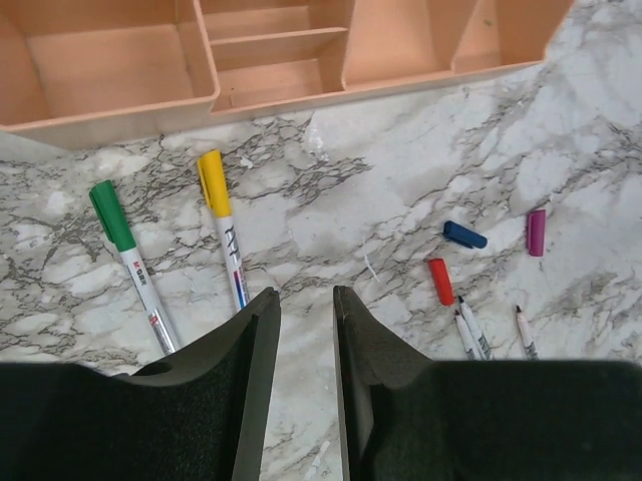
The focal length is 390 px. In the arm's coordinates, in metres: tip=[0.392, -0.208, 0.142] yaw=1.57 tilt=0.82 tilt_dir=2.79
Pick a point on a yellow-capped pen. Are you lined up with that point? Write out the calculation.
Yellow-capped pen: pixel (211, 164)
Going straight down, the gripper lands at: (247, 253)
Error right in the image ≈ -0.023 m
Error up in the image ≈ 0.058 m
Image right, in the arm's axes = (cos(yaw), sin(yaw)) = (cos(1.57), sin(1.57)) = (0.001, 1.000)
Image up, in the arm's axes = (-sin(yaw), cos(yaw)) = (-1.000, 0.001)
Move = error right × image right + error up × image up = -0.023 × (0.001, 1.000) + 0.058 × (-1.000, 0.001) = (-0.058, -0.023) m
New position = tip + move = (0.392, -0.208) + (-0.058, -0.023) = (0.334, -0.231) m
Distance to move = √((-0.058)² + (-0.023)²) = 0.062 m
Lined up (within 0.02 m)? 0.062 ≥ 0.02, so no
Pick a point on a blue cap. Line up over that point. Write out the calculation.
Blue cap: pixel (457, 234)
Going straight down, the gripper lands at: (247, 253)
Error right in the image ≈ 0.165 m
Error up in the image ≈ 0.008 m
Image right, in the arm's axes = (cos(yaw), sin(yaw)) = (cos(1.57), sin(1.57)) = (0.001, 1.000)
Image up, in the arm's axes = (-sin(yaw), cos(yaw)) = (-1.000, 0.001)
Move = error right × image right + error up × image up = 0.165 × (0.001, 1.000) + 0.008 × (-1.000, 0.001) = (-0.008, 0.165) m
New position = tip + move = (0.392, -0.208) + (-0.008, 0.165) = (0.384, -0.043) m
Distance to move = √((-0.008)² + 0.165²) = 0.165 m
Lined up before the move (within 0.02 m)? 0.165 ≥ 0.02, so no
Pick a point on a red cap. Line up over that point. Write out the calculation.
Red cap: pixel (437, 265)
Going straight down, the gripper lands at: (247, 253)
Error right in the image ≈ 0.148 m
Error up in the image ≈ -0.016 m
Image right, in the arm's axes = (cos(yaw), sin(yaw)) = (cos(1.57), sin(1.57)) = (0.001, 1.000)
Image up, in the arm's axes = (-sin(yaw), cos(yaw)) = (-1.000, 0.001)
Move = error right × image right + error up × image up = 0.148 × (0.001, 1.000) + (-0.016) × (-1.000, 0.001) = (0.016, 0.148) m
New position = tip + move = (0.392, -0.208) + (0.016, 0.148) = (0.408, -0.060) m
Distance to move = √(0.016² + 0.148²) = 0.149 m
Lined up before the move (within 0.02 m)? 0.149 ≥ 0.02, so no
